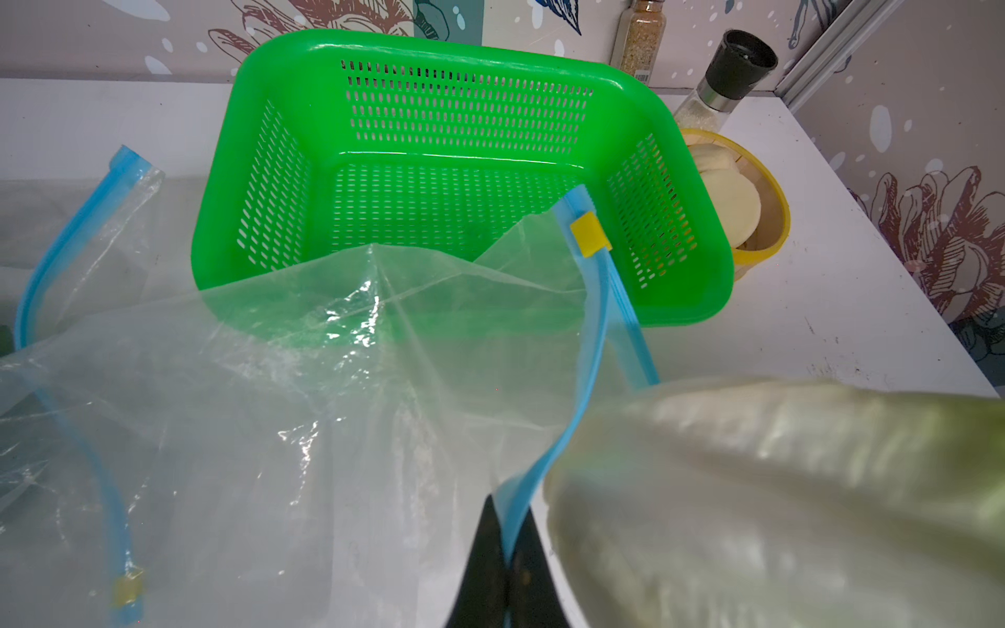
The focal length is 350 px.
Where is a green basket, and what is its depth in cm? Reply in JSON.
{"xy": [389, 140], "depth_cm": 36.9}
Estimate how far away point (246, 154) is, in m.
0.243
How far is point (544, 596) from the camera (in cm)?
6.3
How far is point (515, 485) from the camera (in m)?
0.092
